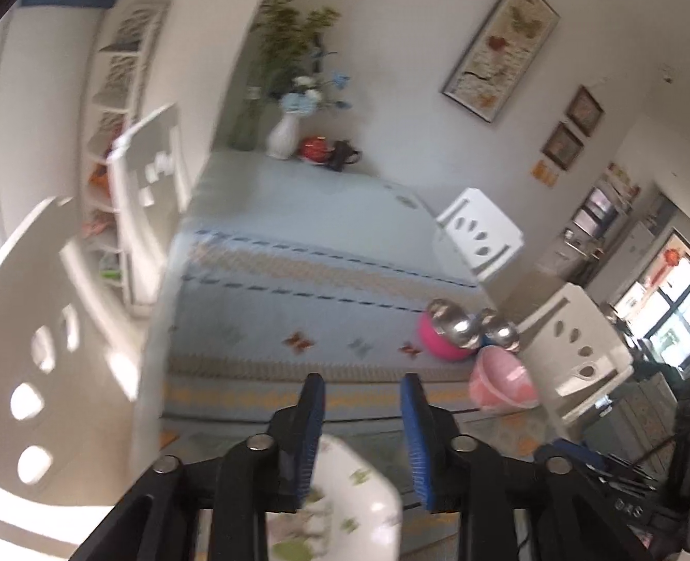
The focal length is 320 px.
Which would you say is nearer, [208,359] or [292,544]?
[292,544]

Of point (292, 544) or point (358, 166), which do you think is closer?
point (292, 544)

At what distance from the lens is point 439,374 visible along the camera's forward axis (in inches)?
20.32

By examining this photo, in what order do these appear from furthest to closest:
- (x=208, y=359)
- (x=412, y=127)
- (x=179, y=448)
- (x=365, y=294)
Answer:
(x=412, y=127)
(x=365, y=294)
(x=208, y=359)
(x=179, y=448)

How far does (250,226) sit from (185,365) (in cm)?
34.6

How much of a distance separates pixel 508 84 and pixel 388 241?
2.875 ft

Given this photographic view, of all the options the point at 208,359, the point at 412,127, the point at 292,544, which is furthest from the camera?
the point at 412,127

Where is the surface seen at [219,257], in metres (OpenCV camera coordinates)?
(-0.216, -0.042, 0.519)

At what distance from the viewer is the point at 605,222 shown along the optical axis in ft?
11.17

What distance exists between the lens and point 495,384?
0.54 m

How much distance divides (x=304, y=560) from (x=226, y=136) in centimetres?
104.1

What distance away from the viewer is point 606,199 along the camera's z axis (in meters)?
3.18

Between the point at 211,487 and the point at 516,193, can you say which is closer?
the point at 211,487

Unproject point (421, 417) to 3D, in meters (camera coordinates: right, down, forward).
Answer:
(0.023, 0.042, 0.089)

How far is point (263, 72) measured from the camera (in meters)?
0.78

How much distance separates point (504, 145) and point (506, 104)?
0.20 metres

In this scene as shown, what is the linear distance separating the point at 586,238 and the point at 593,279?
2.212ft

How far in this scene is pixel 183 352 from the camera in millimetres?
362

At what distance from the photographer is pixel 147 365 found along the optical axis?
1.066 ft

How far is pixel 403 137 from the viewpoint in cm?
110.5

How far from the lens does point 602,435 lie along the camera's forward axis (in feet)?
4.58

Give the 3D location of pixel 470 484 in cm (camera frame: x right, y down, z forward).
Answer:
(2.9, 4.6, 5.8)

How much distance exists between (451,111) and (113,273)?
56.35 inches
